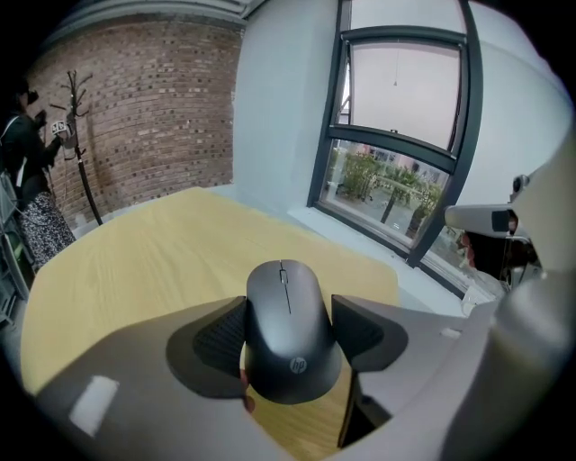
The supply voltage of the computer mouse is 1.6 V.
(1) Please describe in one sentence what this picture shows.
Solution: A gripper's two dark-padded fingers are positioned on either side of a computer mouse above a pale yellow table, in a room with a brick wall, a window and a person standing at the left.
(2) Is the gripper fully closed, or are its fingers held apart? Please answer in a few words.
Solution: Open, with the fingers apart.
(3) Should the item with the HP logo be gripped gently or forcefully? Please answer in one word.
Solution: Gently.
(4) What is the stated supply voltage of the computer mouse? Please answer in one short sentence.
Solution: The stated supply voltage is 1.6 V.
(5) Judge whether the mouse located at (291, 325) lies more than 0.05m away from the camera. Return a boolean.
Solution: True
